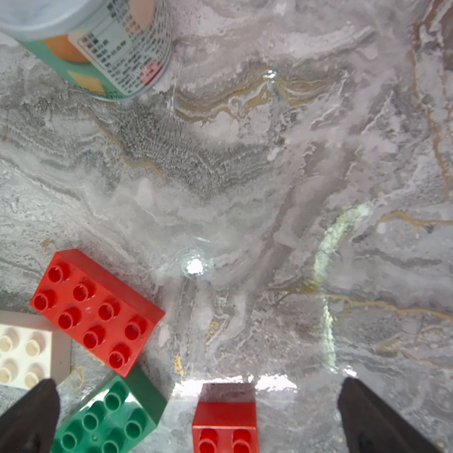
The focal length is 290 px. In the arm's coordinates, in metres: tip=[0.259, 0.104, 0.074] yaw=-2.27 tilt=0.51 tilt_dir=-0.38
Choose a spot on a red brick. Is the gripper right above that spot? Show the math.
Red brick: at (224, 444)
Spot straight below the gripper: (217, 333)
Error right in the picture ≈ 0.005 m
Error up in the picture ≈ -0.044 m
Picture right, in the arm's axes = (cos(yaw), sin(yaw)) = (cos(-2.27), sin(-2.27)) = (-0.644, -0.765)
Picture up, in the arm's axes = (-sin(yaw), cos(yaw)) = (0.765, -0.644)
Move = error right * picture right + error up * picture up = 0.005 * (-0.644, -0.765) + (-0.044) * (0.765, -0.644) = (-0.037, 0.025) m
New position = tip + move = (0.259, 0.104) + (-0.037, 0.025) = (0.222, 0.129) m
Distance to move = sqrt((-0.037)^2 + 0.025^2) = 0.045 m
Lined up (within 0.02 m)? 0.045 >= 0.02, so no
